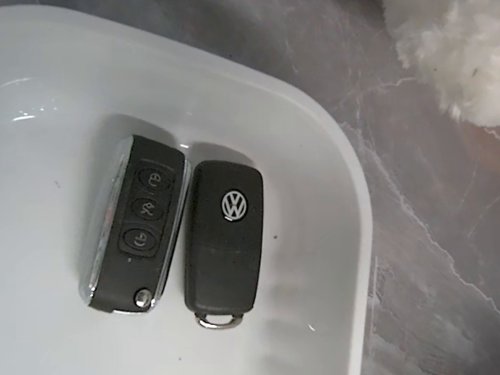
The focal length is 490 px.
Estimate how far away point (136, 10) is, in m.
0.223
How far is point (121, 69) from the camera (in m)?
0.171
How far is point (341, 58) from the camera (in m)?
0.269
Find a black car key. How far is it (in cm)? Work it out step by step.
Position in the image: (223, 228)
Endpoints: (187, 242), (261, 248)
Apparent size = √((261 - 187)² + (248 - 242)²) = 74 px
Actual size ≈ 3.2 cm
Depth = focal length · actual size / apparent size = 490 · 3.2 / 74 = 21.2 cm
